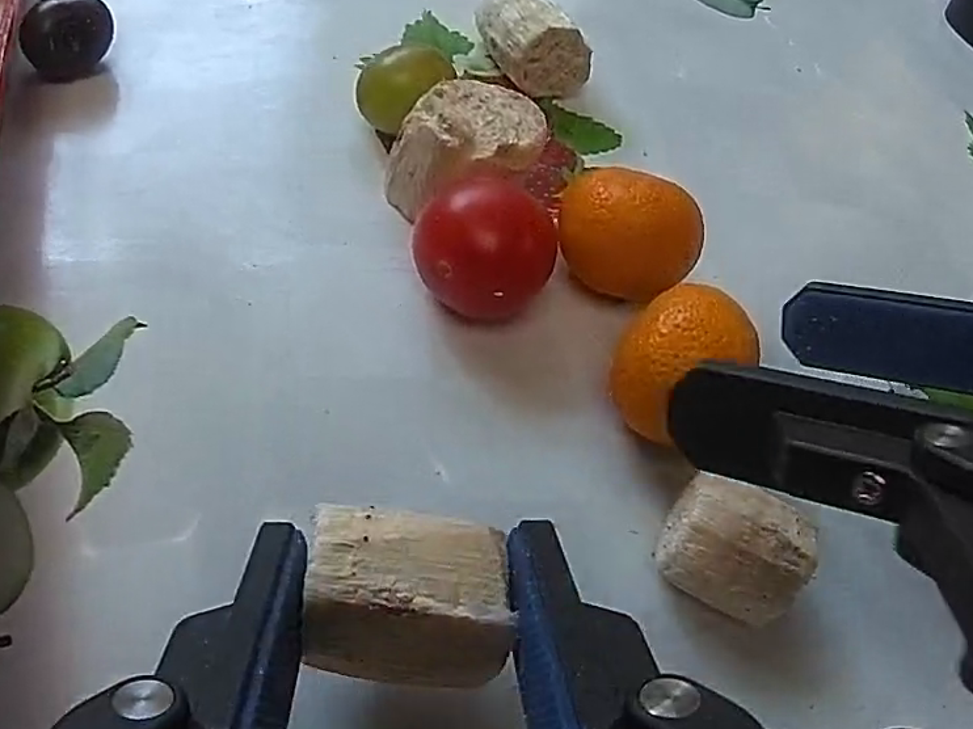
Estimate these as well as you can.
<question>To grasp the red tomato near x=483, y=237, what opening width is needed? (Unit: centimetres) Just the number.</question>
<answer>3.1</answer>
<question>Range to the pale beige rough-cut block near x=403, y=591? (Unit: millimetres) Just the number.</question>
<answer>107</answer>
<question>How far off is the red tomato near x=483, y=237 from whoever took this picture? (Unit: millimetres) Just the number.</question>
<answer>170</answer>
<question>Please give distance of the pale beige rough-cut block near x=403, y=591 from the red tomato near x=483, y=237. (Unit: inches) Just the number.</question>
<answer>3.4</answer>
